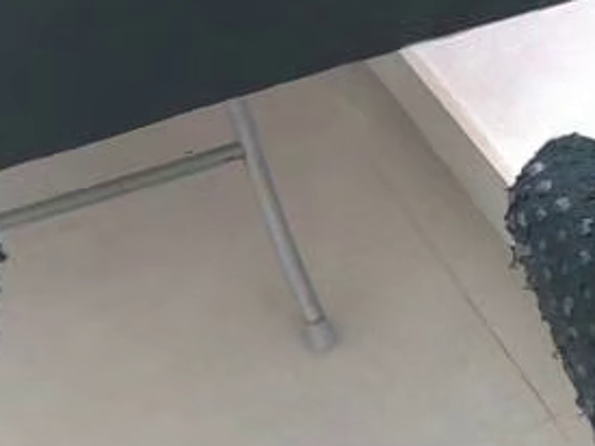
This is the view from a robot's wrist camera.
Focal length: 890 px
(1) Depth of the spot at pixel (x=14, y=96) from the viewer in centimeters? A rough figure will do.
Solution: 33 cm
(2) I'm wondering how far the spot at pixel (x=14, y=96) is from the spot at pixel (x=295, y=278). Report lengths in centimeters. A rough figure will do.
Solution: 67 cm
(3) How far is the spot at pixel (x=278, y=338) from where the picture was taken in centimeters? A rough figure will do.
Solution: 97 cm
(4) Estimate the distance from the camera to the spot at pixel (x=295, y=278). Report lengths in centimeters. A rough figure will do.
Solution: 99 cm
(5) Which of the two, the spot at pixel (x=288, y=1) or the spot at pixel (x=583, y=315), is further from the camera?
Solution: the spot at pixel (x=288, y=1)
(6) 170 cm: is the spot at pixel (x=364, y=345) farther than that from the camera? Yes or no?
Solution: no
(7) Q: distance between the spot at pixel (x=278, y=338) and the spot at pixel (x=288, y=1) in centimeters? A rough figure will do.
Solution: 66 cm
